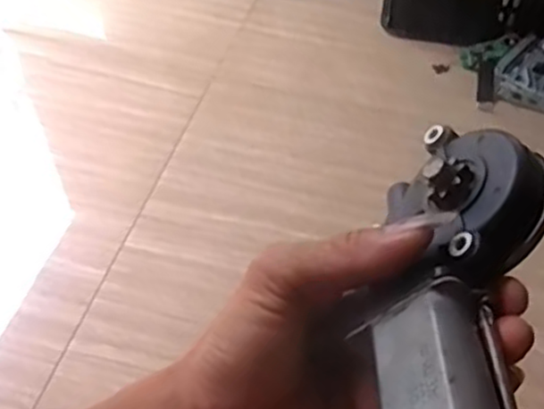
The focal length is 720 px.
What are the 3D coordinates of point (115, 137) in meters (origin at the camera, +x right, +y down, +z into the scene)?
(-0.255, -0.109, 1.214)

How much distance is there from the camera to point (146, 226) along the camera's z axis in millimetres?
1097

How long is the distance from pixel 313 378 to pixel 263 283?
44 millimetres

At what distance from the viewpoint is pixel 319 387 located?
280mm

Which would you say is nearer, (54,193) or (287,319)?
(287,319)

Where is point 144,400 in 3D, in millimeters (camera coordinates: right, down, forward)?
(-51, 79, 291)

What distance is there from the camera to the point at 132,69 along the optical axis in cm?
135.0

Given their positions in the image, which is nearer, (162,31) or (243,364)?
(243,364)

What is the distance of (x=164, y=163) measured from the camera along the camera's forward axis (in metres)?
1.183

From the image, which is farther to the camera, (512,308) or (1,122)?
(1,122)

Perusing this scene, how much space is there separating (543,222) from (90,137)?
1044 millimetres

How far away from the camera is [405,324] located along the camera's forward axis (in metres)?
0.241

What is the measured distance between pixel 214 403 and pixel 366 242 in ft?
0.284

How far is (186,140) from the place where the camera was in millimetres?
1221

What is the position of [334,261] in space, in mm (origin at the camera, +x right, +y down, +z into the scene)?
(23, 21, 260)

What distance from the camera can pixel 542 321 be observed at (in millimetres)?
956

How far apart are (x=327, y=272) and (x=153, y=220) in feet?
2.847

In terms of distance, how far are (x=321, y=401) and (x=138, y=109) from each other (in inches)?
41.04

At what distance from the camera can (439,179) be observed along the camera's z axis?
26.6cm

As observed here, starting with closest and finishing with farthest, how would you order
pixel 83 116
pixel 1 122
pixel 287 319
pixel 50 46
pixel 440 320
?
1. pixel 440 320
2. pixel 287 319
3. pixel 83 116
4. pixel 50 46
5. pixel 1 122

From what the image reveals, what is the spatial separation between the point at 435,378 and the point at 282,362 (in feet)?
0.233

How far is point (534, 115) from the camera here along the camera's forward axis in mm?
1227

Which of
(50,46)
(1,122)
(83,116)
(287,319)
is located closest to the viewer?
(287,319)
